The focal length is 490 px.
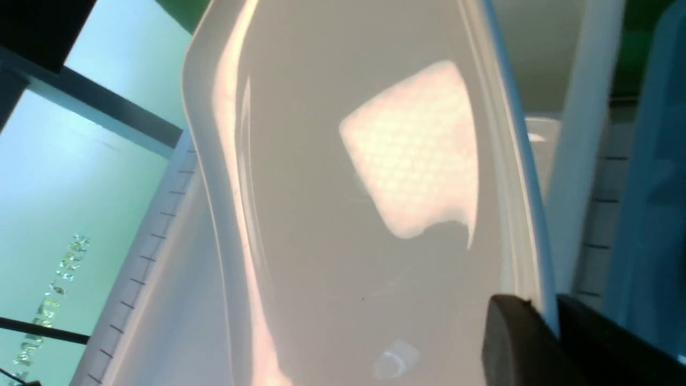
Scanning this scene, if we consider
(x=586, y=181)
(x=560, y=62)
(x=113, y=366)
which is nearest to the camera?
(x=586, y=181)

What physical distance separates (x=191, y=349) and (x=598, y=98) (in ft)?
1.440

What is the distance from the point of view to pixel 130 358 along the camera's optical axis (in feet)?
1.585

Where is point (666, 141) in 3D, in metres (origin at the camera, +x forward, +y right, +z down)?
(0.327, 0.210, -0.041)

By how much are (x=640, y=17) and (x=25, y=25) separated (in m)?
1.064

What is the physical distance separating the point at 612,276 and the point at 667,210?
0.244 ft

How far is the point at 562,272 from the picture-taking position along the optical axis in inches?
10.73

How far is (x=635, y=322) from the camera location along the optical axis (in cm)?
29.0

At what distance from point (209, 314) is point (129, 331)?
7.8cm

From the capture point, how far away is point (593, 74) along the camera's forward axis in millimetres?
312

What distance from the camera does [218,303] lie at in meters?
0.522

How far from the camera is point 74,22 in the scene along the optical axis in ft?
3.324

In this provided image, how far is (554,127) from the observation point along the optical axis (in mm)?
414

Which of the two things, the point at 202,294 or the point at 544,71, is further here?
the point at 202,294

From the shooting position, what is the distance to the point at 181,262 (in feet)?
1.657

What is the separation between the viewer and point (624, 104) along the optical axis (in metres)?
0.403

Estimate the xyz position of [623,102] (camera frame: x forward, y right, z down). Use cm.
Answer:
(40.5, 22.4, -8.2)

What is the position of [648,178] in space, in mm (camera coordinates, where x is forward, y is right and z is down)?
(310, 187, -15)

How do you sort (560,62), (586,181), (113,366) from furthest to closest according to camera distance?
(113,366), (560,62), (586,181)

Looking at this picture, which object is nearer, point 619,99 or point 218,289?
point 619,99

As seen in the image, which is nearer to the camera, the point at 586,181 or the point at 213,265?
the point at 586,181

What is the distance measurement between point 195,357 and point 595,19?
1.547 feet

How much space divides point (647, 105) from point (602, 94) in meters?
0.048
